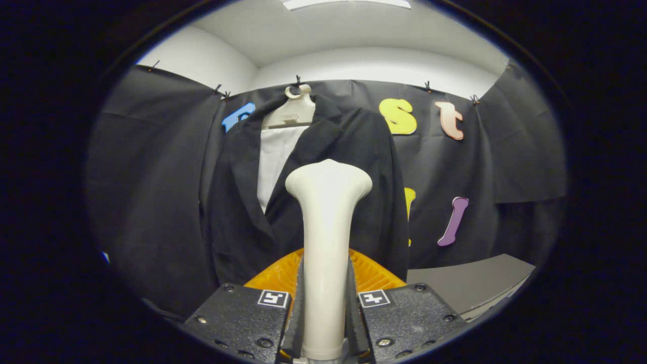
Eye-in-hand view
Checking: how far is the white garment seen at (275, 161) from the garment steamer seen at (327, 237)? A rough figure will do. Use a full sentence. Measured in 3D, the distance from the white garment seen at (275, 161) to the garment steamer seen at (327, 237) is 0.22 metres.
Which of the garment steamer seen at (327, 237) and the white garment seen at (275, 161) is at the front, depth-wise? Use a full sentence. Of the garment steamer seen at (327, 237) and the white garment seen at (275, 161), the shallower in depth is the garment steamer.
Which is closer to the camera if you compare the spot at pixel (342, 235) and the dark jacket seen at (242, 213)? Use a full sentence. From the camera's viewpoint, the closer of the spot at pixel (342, 235) and the dark jacket seen at (242, 213) is the spot at pixel (342, 235).
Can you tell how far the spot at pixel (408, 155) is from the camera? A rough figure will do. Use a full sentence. Seen from the camera, the spot at pixel (408, 155) lies at a depth of 0.68 metres.
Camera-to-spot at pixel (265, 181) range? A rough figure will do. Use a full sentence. The estimated depth of the spot at pixel (265, 181) from the camera is 0.28 metres.
